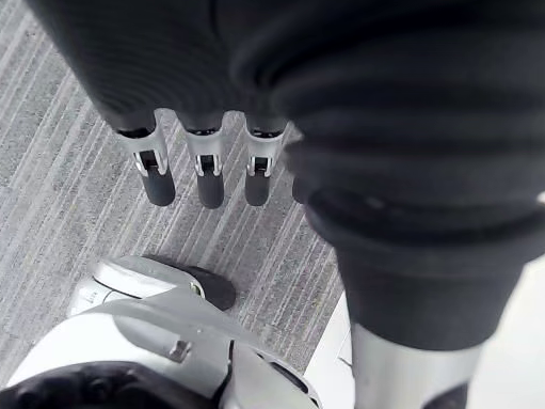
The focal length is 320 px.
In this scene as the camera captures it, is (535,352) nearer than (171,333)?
No

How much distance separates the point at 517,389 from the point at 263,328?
374 mm

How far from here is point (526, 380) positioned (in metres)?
0.250

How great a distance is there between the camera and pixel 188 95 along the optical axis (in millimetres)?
78

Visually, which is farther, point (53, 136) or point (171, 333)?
point (53, 136)

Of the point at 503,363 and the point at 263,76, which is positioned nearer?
the point at 263,76

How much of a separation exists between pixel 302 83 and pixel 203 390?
0.219 feet

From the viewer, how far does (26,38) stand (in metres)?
0.545

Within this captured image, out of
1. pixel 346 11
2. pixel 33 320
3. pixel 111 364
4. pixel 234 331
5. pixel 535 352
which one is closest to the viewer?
pixel 346 11

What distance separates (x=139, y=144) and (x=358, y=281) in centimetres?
13.4

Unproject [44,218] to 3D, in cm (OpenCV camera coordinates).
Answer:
(-37.6, 2.3, 52.6)

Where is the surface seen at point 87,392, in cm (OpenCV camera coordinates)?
(-4.1, 4.1, 6.7)

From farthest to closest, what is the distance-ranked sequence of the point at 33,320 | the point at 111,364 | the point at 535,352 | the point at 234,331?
the point at 33,320 → the point at 535,352 → the point at 234,331 → the point at 111,364

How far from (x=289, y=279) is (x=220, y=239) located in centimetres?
14.1

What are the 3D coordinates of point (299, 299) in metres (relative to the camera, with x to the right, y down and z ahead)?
(0.048, 0.170, 0.563)

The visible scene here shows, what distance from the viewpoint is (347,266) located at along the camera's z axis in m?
0.067

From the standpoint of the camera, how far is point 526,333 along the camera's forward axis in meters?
0.262

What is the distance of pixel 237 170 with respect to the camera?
57.0 centimetres

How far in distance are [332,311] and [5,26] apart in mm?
729

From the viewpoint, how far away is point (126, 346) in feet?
0.260

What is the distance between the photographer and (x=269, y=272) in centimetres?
56.1

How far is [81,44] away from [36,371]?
0.247 feet

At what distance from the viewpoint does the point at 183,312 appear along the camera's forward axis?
15.4 cm
